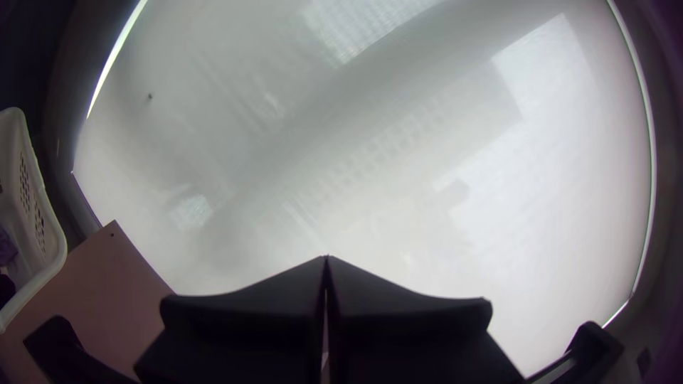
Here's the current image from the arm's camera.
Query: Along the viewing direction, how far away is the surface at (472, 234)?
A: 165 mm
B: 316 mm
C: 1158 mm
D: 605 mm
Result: B
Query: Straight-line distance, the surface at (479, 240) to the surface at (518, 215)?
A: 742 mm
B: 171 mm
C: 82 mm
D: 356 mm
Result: C
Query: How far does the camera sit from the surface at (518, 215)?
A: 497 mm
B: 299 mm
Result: B
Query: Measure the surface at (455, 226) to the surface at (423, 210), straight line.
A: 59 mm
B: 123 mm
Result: A
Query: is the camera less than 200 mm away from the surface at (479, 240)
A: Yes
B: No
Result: B
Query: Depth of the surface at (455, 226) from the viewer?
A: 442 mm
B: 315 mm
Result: B
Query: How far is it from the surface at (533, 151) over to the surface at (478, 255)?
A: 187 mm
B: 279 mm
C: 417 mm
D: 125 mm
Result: A
